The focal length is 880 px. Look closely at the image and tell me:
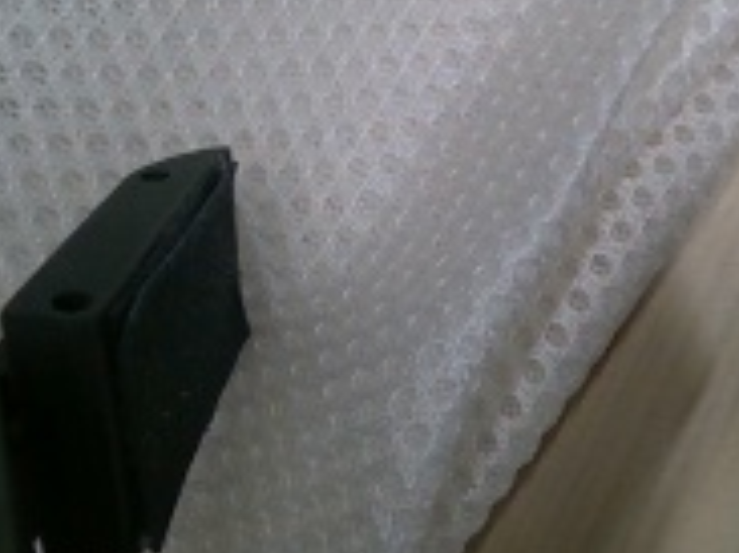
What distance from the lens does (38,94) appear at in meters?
0.110

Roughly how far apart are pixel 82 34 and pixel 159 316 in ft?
0.172

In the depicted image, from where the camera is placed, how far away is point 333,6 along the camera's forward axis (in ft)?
0.373

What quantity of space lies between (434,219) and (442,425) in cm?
2.5

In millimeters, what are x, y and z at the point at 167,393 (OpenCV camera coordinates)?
(-17, 10, 78)

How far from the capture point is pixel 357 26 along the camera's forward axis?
114mm

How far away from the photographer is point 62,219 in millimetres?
107

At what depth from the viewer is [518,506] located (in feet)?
0.359

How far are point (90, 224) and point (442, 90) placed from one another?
0.051m

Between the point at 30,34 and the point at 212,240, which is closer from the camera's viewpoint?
the point at 212,240

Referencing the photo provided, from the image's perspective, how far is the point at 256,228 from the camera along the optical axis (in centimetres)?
10.7

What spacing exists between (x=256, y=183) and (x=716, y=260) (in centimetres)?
6.1

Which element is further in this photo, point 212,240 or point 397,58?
point 397,58

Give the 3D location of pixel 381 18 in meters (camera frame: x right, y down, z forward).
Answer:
(0.002, -0.034, 0.114)

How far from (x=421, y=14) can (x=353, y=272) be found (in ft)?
0.117

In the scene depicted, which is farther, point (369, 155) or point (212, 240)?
point (369, 155)

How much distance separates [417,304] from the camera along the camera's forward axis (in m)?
0.109

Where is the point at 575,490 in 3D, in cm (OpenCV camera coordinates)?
(2.6, 2.7, 11.0)

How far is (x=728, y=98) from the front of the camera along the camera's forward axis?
0.375ft

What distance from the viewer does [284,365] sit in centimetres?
10.5
